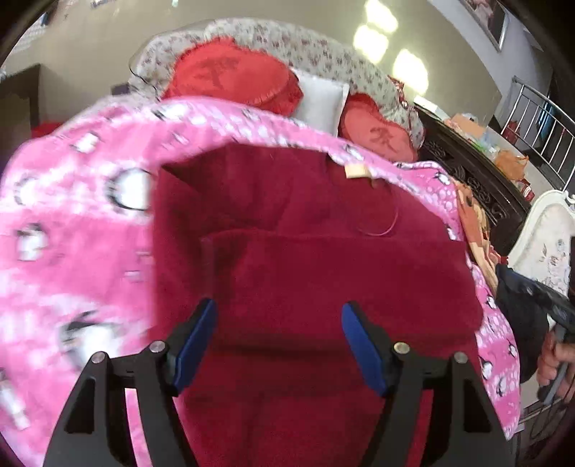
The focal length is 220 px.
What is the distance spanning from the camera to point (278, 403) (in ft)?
0.37

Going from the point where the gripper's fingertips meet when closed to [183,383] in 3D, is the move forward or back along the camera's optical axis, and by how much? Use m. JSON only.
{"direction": "back", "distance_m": 0.067}

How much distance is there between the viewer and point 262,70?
0.47 meters

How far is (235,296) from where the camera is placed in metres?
0.15

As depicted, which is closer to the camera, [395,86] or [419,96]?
[395,86]

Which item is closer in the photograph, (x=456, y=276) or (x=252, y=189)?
(x=252, y=189)

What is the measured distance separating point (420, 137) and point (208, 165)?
1168 millimetres

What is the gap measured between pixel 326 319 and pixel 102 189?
8.98 inches

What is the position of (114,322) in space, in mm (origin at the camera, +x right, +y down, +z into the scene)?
(-111, 52, 113)

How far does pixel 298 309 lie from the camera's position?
0.16 metres

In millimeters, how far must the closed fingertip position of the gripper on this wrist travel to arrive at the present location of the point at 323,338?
50

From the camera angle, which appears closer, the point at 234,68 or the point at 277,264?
the point at 277,264

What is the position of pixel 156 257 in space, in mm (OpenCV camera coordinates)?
(-82, 8, 132)

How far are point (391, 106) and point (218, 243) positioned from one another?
41.27 inches

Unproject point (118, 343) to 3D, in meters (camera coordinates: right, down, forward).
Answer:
(-0.105, 0.064, 0.106)

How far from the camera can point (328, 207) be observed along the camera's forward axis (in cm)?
20.8

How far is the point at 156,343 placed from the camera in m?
0.07

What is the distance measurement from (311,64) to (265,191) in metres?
0.77

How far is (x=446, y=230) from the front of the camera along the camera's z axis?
0.826ft

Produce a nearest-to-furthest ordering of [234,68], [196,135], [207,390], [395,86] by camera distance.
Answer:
[207,390], [196,135], [234,68], [395,86]

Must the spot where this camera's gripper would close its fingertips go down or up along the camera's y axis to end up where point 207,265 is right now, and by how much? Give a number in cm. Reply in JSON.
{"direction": "up", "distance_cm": 2.1}

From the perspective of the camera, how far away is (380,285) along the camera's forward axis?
18.5 cm

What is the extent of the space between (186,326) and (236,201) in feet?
0.38

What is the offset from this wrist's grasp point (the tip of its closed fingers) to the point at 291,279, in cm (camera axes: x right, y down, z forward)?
(1.1, -0.8, 3.9)

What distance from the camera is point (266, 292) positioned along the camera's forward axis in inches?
6.25

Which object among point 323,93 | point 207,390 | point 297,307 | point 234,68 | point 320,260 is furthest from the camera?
point 323,93

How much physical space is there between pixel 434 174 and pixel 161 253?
0.62 meters
